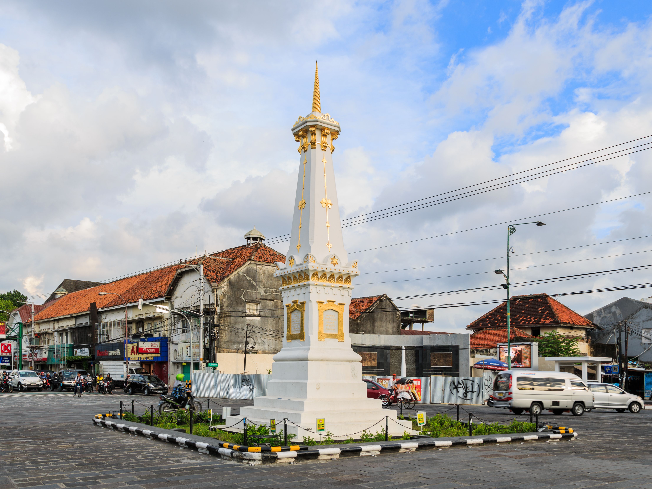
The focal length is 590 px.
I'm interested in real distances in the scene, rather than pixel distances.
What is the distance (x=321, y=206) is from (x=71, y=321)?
2466 inches

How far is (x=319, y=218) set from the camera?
15.4 metres

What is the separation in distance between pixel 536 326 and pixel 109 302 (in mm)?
42129

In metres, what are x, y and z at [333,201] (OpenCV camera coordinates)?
(0.20, -1.14, 15.67)

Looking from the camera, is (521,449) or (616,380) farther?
(616,380)

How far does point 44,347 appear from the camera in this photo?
239ft

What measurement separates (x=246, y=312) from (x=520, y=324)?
24502 mm

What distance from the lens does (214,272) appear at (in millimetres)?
47652

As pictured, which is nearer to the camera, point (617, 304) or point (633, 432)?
point (633, 432)

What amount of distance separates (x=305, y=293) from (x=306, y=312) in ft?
1.54

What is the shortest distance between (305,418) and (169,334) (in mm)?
40068

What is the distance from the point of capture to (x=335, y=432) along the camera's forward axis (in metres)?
13.5

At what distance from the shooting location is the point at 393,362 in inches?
1953

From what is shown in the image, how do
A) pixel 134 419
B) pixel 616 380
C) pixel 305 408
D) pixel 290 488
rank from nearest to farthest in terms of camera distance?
pixel 290 488 < pixel 305 408 < pixel 134 419 < pixel 616 380

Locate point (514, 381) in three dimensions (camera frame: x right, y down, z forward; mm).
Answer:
(8554, 6207, 27102)

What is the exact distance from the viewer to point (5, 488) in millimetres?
8824

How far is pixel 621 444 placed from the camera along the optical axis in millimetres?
15649

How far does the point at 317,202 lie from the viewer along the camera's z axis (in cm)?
1538

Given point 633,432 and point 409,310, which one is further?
point 409,310

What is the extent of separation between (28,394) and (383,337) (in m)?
27.6

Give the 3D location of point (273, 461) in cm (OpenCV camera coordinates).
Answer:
(-102, 418, 1136)

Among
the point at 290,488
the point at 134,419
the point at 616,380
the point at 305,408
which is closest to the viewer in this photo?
the point at 290,488

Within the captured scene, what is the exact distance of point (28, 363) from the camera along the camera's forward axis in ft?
258
